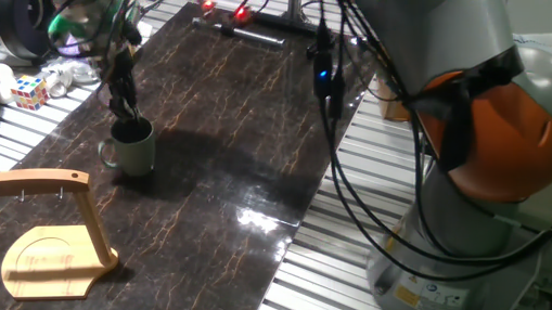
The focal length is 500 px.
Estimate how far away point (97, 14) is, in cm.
76.3
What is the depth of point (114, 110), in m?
0.883
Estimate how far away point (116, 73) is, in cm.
85.2
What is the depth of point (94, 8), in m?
0.753
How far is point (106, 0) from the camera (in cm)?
75.9
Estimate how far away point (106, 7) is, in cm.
76.6
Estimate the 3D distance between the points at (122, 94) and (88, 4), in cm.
18.0
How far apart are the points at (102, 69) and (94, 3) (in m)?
0.123
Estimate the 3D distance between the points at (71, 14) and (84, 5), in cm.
2.9
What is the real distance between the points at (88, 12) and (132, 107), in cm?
21.4
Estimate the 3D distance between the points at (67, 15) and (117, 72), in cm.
12.3
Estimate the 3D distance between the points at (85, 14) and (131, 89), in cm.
19.3
